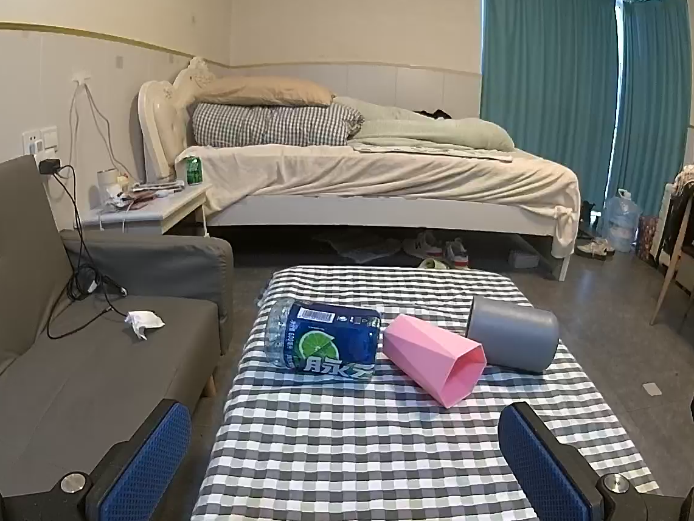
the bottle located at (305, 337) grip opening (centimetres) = 7
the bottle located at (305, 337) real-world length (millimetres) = 109
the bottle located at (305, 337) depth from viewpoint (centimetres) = 35
